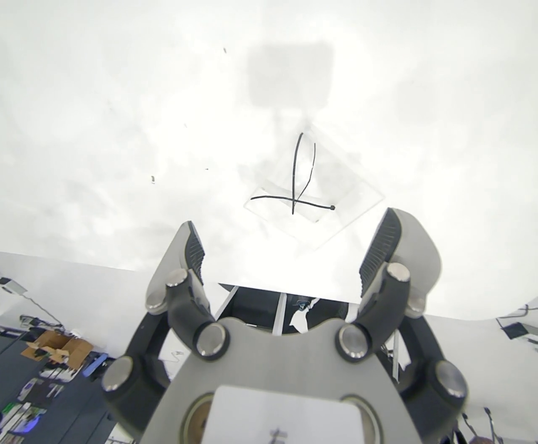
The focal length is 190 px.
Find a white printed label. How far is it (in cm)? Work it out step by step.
Position in the image: (241, 415)
Opposite edges: (209, 414), (360, 414)
Size in the image = 360 - 209 = 151 px
Actual size ≈ 3.7 cm
Distance from the camera = focal length * actual size / size in the image = 190 * 3.7 / 151 = 4.7 cm
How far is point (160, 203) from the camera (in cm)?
25.4
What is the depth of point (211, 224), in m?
0.27
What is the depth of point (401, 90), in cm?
14.6
